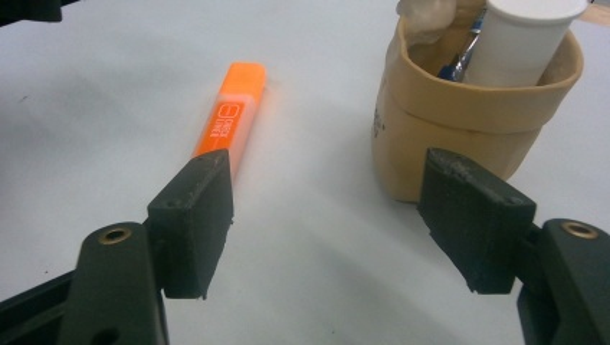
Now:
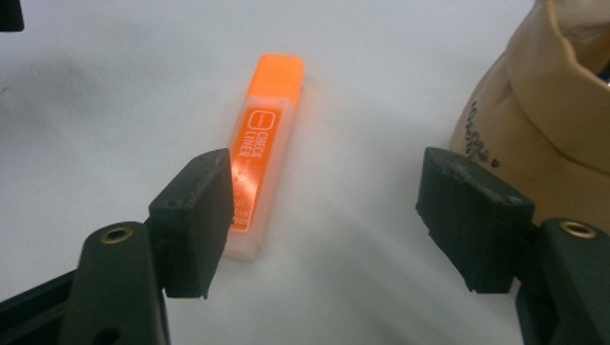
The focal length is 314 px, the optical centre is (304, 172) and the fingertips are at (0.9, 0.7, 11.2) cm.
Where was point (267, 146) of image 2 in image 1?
[231, 130]
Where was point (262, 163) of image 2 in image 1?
[227, 141]
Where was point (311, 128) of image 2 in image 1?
[270, 119]
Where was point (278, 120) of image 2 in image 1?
[241, 110]
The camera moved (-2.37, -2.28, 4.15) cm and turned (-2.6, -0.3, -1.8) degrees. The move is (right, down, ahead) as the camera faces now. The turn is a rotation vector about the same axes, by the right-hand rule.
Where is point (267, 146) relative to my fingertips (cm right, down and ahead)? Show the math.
In image 1: (231, 130)
Lens distortion: small
Corrected for the turn = (231, 130) rotated by (2.6, 0.3, 1.8) degrees = (234, 113)
Shift in x = 234 - 267 = -33 px
Pixels from centre = 234 - 304 = -70 px
Depth = (focal length · move right - pixels from centre · move ahead) / shift = (314 · (-2.37) - (-70) · 4.15) / (-33) = (-744.18 - (-290.5)) / (-33) = -453.68 / (-33) = 13.7 cm
Right of the camera = (x - centre x) · depth / focal length = (267 - 304) · 13.7 / 314 = -1.6 cm
Down from the camera = (y - centre y) · depth / focal length = (146 - 172) · 13.7 / 314 = -1.1 cm
From the fingertips = (right, down, depth) - fingertips = (-1.6, -1.1, 13.7) - (0.9, 0.7, 11.2) = (-2.5, -1.8, 2.5) cm
Between the fingers? no
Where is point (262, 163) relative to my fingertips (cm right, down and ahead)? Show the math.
In image 1: (227, 141)
Lens distortion: small
Corrected for the turn = (227, 141) rotated by (2.6, 0.3, 1.8) degrees = (230, 124)
Shift in y = 124 - 163 = -39 px
Pixels from centre = 124 - 172 = -48 px
Depth = (focal length · move down - pixels from centre · move ahead) / shift = (314 · (-2.28) - (-48) · 4.15) / (-39) = (-715.92 - (-199.2)) / (-39) = -516.72 / (-39) = 13.2 cm
Right of the camera = (x - centre x) · depth / focal length = (262 - 304) · 13.2 / 314 = -1.8 cm
Down from the camera = (y - centre y) · depth / focal length = (163 - 172) · 13.2 / 314 = -0.4 cm
From the fingertips = (right, down, depth) - fingertips = (-1.8, -0.4, 13.2) - (0.9, 0.7, 11.2) = (-2.7, -1.1, 2.0) cm
Between the fingers? no
